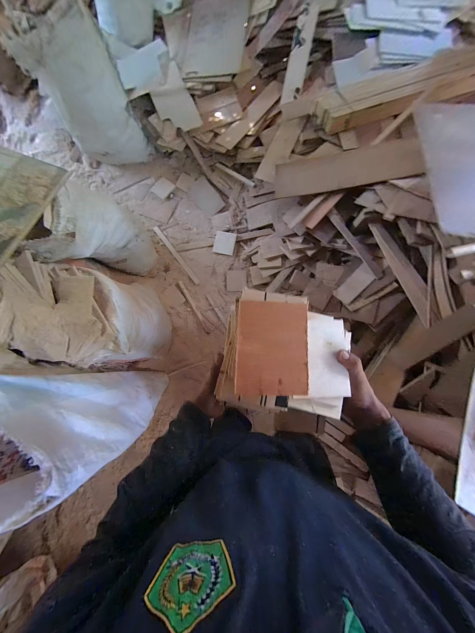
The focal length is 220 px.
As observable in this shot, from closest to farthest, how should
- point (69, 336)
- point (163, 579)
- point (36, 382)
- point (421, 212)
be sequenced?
point (163, 579) < point (36, 382) < point (69, 336) < point (421, 212)

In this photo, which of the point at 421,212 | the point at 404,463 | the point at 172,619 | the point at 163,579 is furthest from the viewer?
the point at 421,212

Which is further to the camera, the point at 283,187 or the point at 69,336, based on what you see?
the point at 283,187

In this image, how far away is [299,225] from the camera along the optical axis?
1.207 m

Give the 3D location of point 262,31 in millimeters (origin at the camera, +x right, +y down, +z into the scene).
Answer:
(148, -1696, 1339)

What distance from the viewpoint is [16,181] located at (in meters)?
0.539

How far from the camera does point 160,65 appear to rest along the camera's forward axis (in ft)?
4.763

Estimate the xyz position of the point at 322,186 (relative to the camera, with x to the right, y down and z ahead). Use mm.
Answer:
(435, -662, 1145)

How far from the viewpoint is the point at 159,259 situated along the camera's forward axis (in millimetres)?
1354

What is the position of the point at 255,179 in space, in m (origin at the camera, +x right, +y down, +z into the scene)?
(0.106, -0.827, 1.358)

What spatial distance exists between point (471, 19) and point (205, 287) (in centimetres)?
199.1

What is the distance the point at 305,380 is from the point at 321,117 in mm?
1552

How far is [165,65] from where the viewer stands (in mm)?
1455

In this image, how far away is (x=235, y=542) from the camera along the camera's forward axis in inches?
12.72

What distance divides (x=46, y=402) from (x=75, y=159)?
5.419 feet

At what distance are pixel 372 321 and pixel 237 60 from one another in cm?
179.1

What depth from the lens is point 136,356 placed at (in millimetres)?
967

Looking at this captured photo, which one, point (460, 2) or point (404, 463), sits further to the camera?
point (460, 2)

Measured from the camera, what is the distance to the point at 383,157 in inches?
40.26

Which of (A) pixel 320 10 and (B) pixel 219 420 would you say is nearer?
(B) pixel 219 420

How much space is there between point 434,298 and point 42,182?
4.381ft

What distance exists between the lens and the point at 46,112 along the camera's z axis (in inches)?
56.63

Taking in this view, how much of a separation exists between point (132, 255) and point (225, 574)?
1.225 meters
